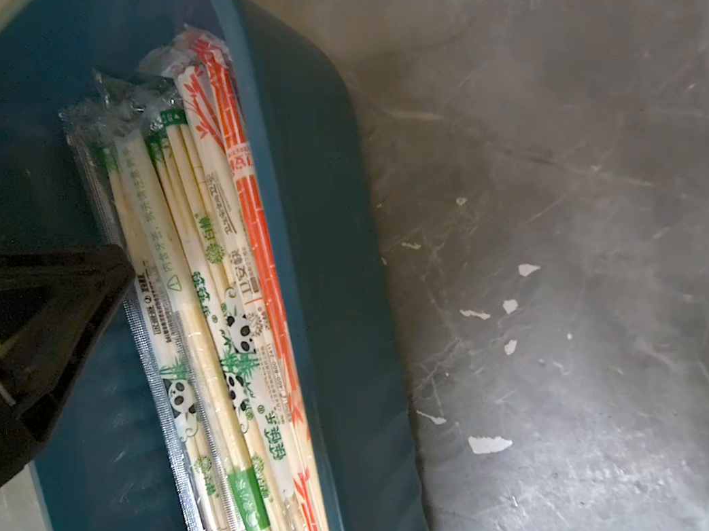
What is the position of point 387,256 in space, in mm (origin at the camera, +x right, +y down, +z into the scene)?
(13, -2, 173)

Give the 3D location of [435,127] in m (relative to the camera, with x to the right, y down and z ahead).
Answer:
(0.028, -0.043, 0.159)

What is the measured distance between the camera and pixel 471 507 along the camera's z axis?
162 mm

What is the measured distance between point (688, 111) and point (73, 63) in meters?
0.204

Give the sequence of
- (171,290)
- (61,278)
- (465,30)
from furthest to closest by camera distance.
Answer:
(171,290) → (61,278) → (465,30)

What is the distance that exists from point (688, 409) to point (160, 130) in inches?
8.01

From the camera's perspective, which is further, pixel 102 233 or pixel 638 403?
pixel 102 233

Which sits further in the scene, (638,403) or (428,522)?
(428,522)

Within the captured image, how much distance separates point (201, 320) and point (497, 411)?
12.1cm

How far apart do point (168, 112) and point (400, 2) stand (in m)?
0.094

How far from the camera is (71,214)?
8.15 inches

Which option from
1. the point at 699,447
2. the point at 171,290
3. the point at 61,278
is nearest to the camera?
the point at 699,447

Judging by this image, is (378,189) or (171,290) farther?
(171,290)

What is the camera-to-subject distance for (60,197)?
0.674ft

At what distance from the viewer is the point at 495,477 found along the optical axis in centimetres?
15.6

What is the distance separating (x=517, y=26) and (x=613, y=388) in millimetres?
108

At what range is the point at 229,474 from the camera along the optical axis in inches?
7.55

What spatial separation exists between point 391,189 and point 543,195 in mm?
54

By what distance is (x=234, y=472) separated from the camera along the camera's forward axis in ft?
0.622

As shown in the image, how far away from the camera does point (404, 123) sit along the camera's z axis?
6.52 inches

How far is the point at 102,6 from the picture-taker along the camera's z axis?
0.163 meters

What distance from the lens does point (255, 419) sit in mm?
182

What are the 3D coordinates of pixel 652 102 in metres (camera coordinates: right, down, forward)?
(0.083, -0.042, 0.125)
